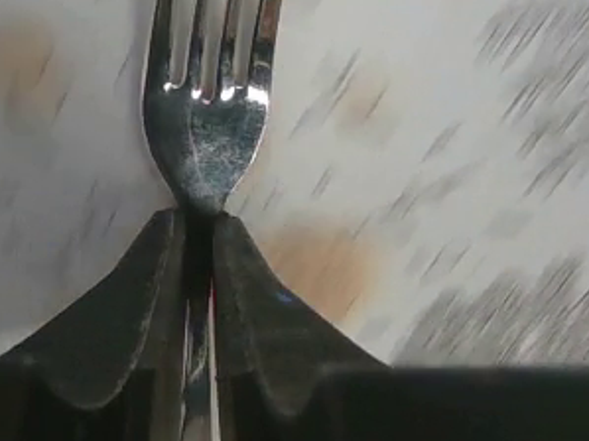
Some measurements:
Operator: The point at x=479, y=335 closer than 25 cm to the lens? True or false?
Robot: true
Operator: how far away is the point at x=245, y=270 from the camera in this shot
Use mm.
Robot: approx. 112 mm
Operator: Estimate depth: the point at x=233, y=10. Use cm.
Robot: approx. 13 cm
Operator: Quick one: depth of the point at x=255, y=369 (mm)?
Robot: approx. 78 mm
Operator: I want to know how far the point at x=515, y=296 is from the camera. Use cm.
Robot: approx. 18 cm
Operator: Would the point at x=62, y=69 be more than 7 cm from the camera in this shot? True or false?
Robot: true
